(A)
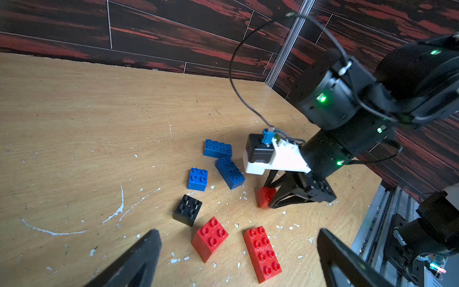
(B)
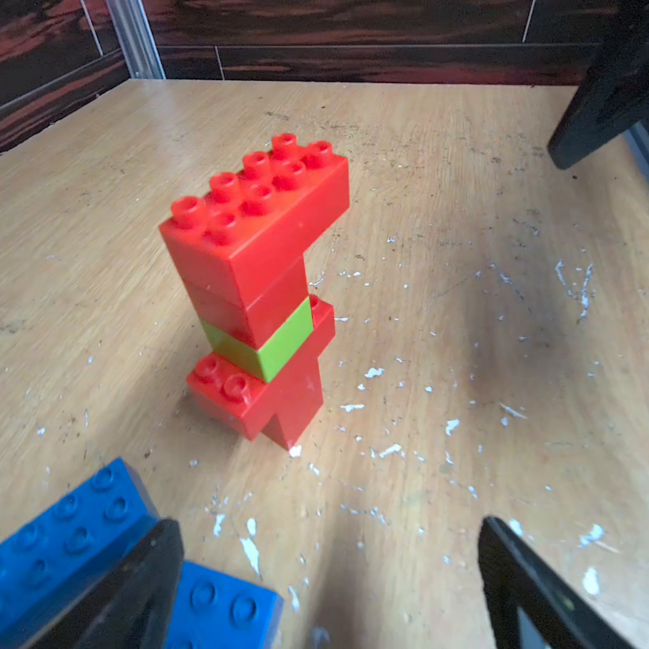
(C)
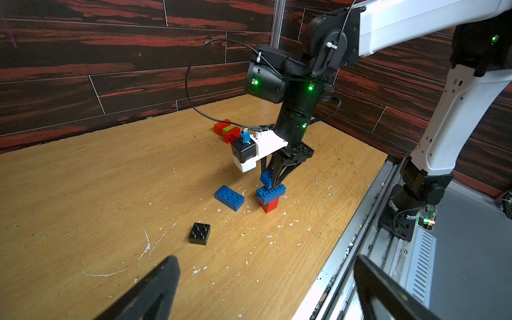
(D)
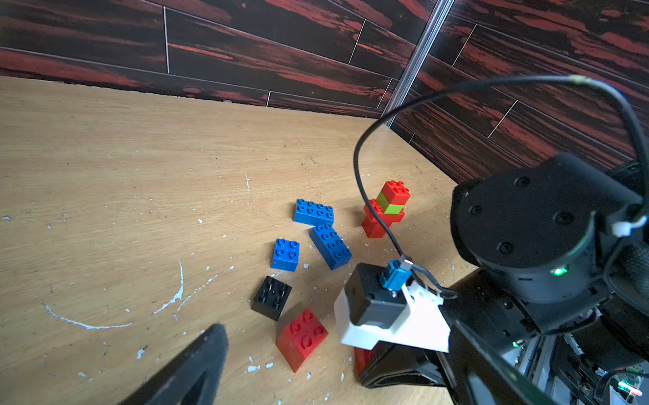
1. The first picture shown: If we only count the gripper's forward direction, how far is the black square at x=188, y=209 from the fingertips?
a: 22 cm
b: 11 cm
b: 11 cm
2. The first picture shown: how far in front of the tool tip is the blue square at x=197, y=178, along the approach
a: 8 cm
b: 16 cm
b: 16 cm
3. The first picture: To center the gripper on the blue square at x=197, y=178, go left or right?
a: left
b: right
a: left
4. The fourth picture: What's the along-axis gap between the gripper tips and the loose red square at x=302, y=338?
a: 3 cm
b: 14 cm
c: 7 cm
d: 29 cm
c: 7 cm
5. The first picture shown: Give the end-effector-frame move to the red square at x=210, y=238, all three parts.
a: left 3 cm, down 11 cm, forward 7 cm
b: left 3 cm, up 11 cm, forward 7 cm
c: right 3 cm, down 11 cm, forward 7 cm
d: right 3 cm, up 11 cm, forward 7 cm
a: left 3 cm, down 11 cm, forward 7 cm
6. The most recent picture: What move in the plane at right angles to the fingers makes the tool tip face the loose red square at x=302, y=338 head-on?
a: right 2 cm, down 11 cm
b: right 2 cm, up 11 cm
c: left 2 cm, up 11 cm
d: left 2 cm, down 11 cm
d: left 2 cm, down 11 cm
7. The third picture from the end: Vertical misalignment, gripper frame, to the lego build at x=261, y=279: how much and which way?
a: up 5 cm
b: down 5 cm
a: up 5 cm
